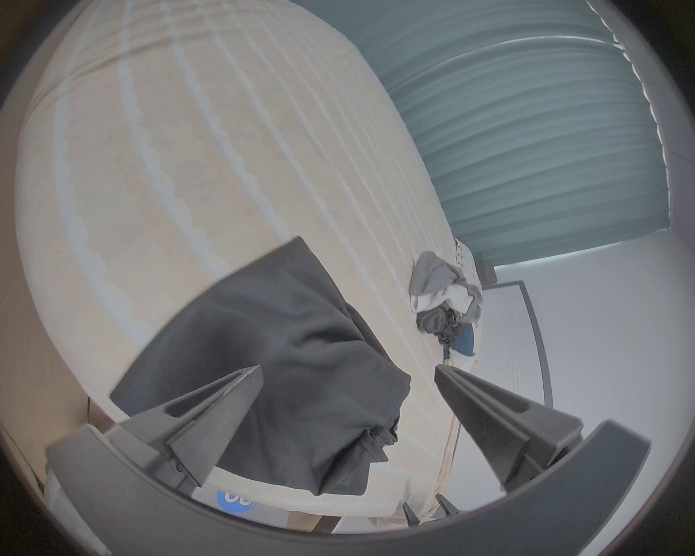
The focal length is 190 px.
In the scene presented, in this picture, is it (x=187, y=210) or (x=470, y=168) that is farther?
(x=470, y=168)

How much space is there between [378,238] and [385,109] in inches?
29.78

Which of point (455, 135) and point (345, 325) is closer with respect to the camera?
point (345, 325)

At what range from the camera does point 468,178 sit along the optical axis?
118.5cm

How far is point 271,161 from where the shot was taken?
185 mm

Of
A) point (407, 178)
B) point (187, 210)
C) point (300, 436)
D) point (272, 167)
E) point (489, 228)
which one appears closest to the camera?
point (187, 210)

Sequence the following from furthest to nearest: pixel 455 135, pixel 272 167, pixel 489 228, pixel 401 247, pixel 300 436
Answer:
pixel 489 228
pixel 455 135
pixel 401 247
pixel 272 167
pixel 300 436

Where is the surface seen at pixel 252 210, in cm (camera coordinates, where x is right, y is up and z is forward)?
(-8.9, 6.5, 16.3)

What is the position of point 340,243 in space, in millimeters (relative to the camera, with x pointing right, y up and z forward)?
(-7, 47, 254)

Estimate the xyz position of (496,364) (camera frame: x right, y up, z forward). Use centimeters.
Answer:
(78.9, -45.4, 77.3)

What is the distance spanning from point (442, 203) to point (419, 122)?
2.180ft

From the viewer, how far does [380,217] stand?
0.364 m

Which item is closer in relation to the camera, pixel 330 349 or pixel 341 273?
pixel 330 349

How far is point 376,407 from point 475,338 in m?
0.914

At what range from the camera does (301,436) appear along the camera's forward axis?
139mm

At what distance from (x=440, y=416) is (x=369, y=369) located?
1.724 feet

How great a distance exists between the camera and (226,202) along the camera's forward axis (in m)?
0.143

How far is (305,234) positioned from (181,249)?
127 mm

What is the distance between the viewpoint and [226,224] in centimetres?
14.1

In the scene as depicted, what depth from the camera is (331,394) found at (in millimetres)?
172

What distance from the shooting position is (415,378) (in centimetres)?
37.3

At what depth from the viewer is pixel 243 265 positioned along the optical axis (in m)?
0.149

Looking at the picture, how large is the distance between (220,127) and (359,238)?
0.760ft
